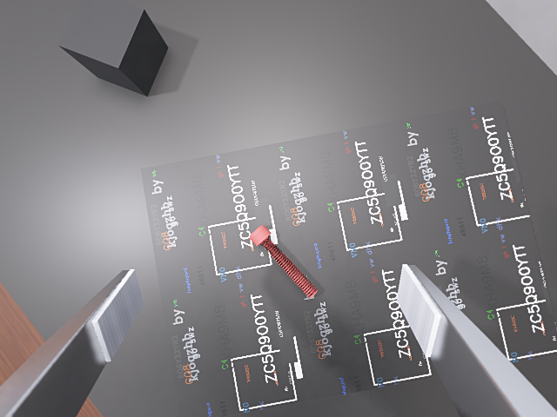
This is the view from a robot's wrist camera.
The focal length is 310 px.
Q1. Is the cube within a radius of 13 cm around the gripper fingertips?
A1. no

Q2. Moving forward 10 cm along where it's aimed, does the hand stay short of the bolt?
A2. no

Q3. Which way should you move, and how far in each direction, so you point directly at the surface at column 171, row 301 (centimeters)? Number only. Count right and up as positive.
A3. -6.5, -5.8

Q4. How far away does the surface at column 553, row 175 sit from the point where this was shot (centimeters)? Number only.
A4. 21.0

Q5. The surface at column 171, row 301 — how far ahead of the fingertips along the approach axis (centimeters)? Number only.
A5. 5.7

